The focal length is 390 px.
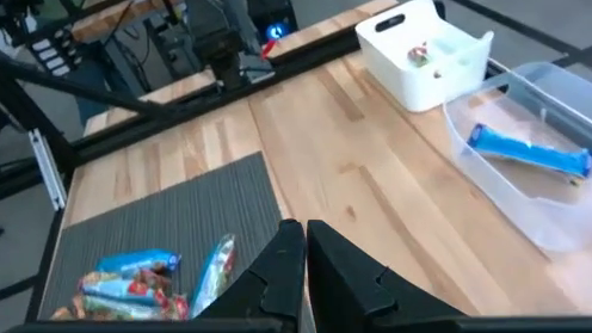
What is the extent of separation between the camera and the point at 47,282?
1.789 feet

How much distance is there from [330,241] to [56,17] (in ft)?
6.478

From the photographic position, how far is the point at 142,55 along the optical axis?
7.648 feet

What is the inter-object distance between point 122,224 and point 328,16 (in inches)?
106.44

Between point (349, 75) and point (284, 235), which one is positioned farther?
point (349, 75)

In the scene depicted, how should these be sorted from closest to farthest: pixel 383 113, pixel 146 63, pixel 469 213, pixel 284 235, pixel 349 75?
pixel 284 235, pixel 469 213, pixel 383 113, pixel 349 75, pixel 146 63

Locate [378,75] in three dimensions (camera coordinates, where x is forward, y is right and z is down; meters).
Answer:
(0.664, 0.138, -0.152)

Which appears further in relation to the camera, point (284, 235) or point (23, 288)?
point (23, 288)

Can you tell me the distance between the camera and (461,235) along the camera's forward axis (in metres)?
0.432

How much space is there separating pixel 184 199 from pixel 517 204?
441 mm

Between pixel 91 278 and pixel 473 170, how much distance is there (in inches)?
18.99

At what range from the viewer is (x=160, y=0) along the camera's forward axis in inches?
61.34

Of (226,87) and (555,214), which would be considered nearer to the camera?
(555,214)

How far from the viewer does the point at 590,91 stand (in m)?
0.432

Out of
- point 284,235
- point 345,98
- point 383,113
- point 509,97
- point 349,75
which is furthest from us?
point 349,75

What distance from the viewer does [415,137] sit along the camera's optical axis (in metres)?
0.559

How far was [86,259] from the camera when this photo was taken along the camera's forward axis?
1.831 feet

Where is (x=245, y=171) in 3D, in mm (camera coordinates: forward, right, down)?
(606, -80, 7)

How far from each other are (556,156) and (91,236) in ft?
2.084

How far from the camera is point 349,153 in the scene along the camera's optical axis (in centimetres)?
57.4

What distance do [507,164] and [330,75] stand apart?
36.5 centimetres

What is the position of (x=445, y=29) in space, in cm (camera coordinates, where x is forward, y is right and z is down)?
(65.5, 24.5, -22.5)

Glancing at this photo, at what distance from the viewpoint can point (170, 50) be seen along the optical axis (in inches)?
112.71
